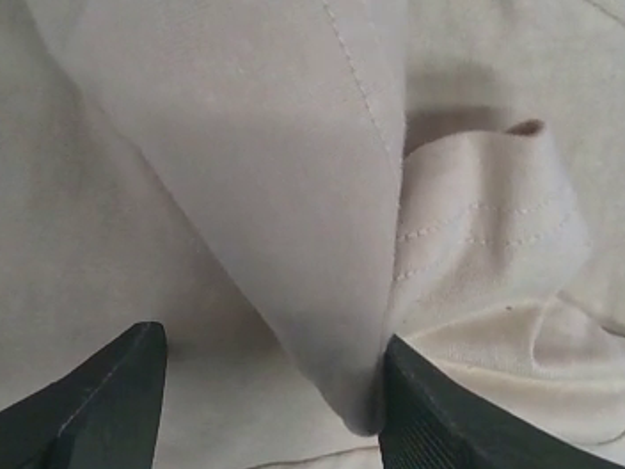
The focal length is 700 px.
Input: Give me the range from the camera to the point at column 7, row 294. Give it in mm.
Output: about 140 mm
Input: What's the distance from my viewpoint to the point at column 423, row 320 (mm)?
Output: about 160 mm
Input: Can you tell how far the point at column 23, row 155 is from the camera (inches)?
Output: about 5 in
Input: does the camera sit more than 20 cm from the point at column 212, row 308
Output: no
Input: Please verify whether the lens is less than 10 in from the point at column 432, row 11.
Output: yes
